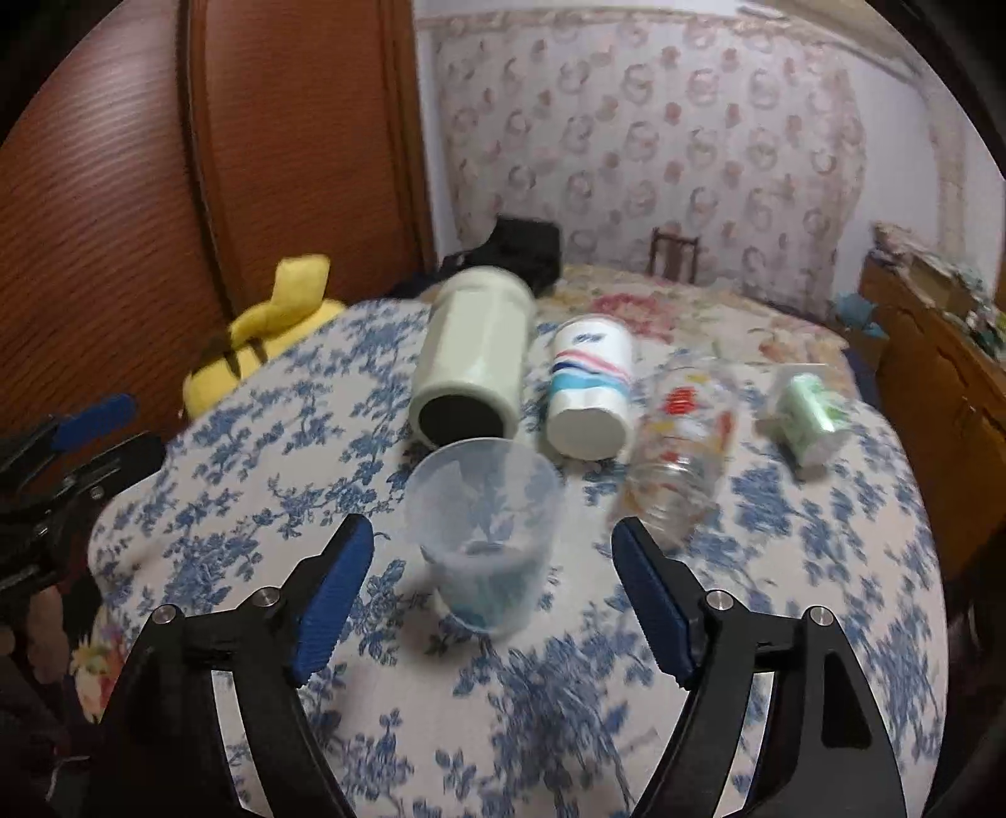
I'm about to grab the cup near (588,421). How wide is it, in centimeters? 5.1 centimetres
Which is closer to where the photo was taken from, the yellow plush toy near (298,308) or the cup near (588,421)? the cup
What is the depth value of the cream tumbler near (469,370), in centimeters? 21.7 centimetres
